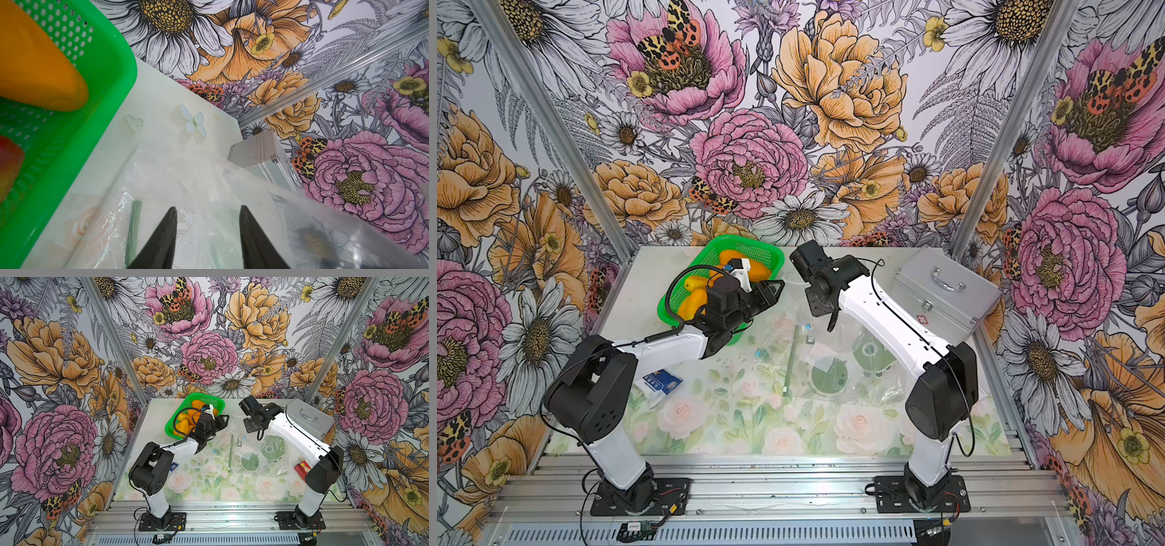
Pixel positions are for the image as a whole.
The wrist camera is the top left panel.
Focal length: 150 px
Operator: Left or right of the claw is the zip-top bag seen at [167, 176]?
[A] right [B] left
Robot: B
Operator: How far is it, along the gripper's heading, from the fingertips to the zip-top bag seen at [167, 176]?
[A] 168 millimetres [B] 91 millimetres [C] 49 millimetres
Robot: A
